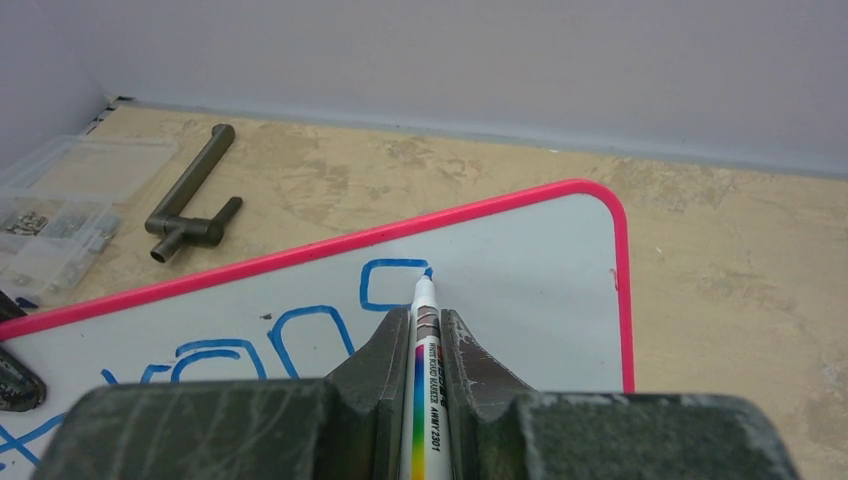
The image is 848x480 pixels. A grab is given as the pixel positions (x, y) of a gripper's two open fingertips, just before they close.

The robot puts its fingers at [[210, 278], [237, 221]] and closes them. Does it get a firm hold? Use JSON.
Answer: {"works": false, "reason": "misses"}

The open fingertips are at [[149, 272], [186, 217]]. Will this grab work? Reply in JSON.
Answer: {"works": true}

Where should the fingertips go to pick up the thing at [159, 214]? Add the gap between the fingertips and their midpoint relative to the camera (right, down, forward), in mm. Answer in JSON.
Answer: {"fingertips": [[219, 204], [247, 208]], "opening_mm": 40, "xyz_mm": [-246, -49, 537]}

